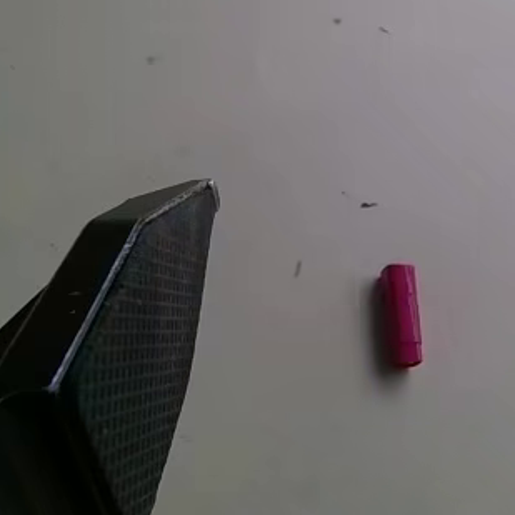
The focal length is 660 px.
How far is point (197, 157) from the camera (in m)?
0.22
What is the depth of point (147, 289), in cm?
7.5
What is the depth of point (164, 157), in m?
0.22
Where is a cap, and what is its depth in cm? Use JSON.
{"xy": [402, 315], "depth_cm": 20.3}
